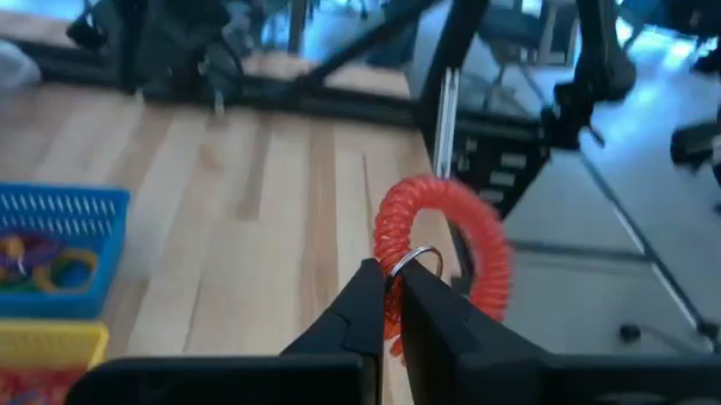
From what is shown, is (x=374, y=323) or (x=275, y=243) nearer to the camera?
(x=374, y=323)

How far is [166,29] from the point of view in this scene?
10.88 inches

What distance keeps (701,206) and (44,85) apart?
308.5cm

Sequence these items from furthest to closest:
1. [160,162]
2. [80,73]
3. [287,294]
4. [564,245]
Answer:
1. [564,245]
2. [80,73]
3. [160,162]
4. [287,294]

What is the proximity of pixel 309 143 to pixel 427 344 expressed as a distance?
0.496 meters

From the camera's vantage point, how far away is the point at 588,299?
62.70 inches

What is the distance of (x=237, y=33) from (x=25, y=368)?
0.528 m

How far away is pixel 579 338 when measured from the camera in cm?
144.4

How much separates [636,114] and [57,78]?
12.319 feet

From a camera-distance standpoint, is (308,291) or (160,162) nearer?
(308,291)

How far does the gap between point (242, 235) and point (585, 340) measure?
150.4cm

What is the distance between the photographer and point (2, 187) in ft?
1.074

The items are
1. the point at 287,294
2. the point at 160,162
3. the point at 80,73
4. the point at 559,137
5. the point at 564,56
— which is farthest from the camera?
the point at 564,56

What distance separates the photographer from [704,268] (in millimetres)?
1905

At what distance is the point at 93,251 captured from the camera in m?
0.358

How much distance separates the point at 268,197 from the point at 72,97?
1.035ft

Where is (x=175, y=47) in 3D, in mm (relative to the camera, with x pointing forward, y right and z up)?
(272, -131, 110)

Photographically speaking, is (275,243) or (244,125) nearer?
(275,243)

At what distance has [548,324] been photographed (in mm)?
1459

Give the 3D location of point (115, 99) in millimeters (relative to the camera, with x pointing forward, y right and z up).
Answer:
(529, -340, 143)

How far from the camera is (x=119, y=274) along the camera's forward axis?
13.86 inches

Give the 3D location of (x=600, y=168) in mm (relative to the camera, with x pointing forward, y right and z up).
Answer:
(2408, 1496, 211)

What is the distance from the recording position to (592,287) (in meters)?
1.650
